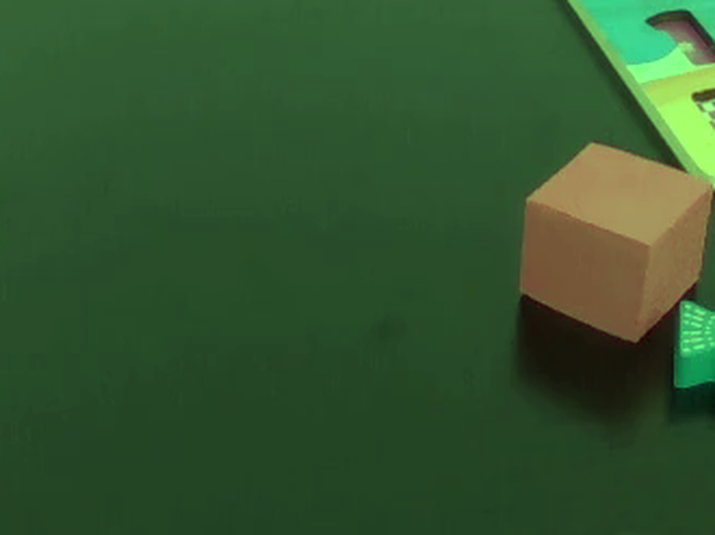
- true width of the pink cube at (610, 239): 2 inches
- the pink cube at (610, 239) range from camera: 12 inches
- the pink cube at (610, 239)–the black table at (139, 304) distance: 5 inches
